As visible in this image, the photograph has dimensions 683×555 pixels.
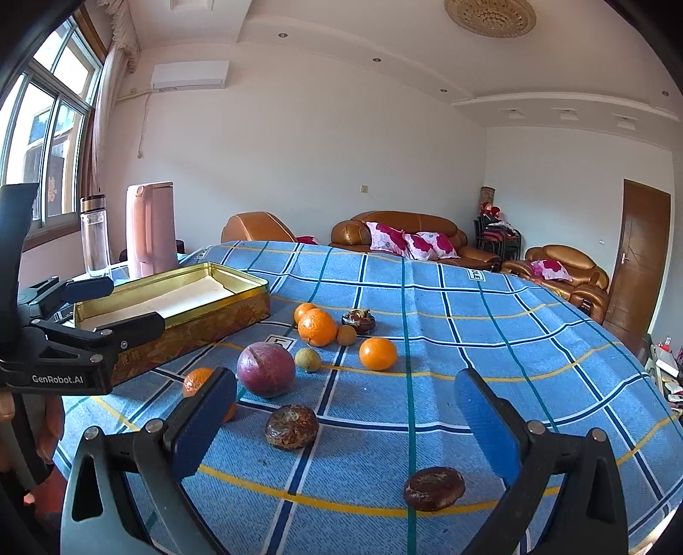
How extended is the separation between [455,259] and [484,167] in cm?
241.6

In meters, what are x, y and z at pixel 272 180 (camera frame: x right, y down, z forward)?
(-0.731, -1.162, 2.441)

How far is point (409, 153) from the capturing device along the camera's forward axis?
10.043 feet

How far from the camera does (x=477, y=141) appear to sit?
354.9cm

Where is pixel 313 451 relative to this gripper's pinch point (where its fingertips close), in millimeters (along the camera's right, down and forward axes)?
(-24, 81, 41)

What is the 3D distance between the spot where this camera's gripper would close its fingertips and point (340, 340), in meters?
0.187

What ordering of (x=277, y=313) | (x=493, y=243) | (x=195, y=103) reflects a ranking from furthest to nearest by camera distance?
(x=493, y=243)
(x=195, y=103)
(x=277, y=313)

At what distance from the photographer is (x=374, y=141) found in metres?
2.784

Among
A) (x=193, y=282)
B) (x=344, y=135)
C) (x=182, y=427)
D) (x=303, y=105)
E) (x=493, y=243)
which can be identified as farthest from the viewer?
(x=493, y=243)

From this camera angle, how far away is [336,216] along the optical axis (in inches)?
114.57

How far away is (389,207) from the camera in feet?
10.488

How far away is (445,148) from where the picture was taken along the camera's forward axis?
3.302 meters

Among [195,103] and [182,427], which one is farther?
[195,103]

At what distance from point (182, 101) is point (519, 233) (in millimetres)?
4812

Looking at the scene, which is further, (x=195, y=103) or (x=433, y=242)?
(x=433, y=242)

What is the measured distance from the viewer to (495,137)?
344.7 cm

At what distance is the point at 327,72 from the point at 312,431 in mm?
3303

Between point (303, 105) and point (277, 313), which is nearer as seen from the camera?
point (277, 313)

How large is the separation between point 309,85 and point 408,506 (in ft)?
10.506

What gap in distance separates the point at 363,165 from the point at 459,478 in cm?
318.3

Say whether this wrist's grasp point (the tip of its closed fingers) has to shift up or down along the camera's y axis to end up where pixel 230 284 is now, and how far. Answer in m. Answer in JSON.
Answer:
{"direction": "up", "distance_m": 0.053}

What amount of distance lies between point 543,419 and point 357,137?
316.2 cm

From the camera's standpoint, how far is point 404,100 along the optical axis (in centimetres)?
274.1

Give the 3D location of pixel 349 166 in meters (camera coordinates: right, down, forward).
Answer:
(0.062, -1.463, 2.771)

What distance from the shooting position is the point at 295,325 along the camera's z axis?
1.180ft

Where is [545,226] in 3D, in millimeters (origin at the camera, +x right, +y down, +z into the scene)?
(3079, -1032, 3047)

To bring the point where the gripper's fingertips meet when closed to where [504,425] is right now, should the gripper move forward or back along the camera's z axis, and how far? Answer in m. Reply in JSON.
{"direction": "back", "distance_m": 0.065}
